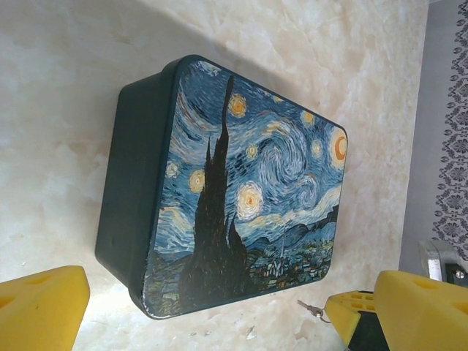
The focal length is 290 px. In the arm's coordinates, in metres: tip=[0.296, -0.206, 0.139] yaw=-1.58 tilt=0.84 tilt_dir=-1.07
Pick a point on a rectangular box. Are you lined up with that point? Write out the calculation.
Rectangular box: at (248, 183)
Where the gripper would land if lowered straight down: (149, 244)
Error right in the picture ≈ 0.061 m
Error up in the picture ≈ 0.025 m
Picture right, in the arm's axes = (cos(yaw), sin(yaw)) = (cos(-1.58), sin(-1.58)) = (-0.009, -1.000)
Picture up, in the arm's axes = (-sin(yaw), cos(yaw)) = (1.000, -0.009)
Move = error right × picture right + error up × picture up = 0.061 × (-0.009, -1.000) + 0.025 × (1.000, -0.009) = (0.024, -0.061) m
Goal = tip + move = (0.296, -0.206) + (0.024, -0.061) = (0.320, -0.267) m
Length of the move = √(0.024² + (-0.061)²) = 0.066 m
Lined up (within 0.02 m)? 0.066 ≥ 0.02, so no
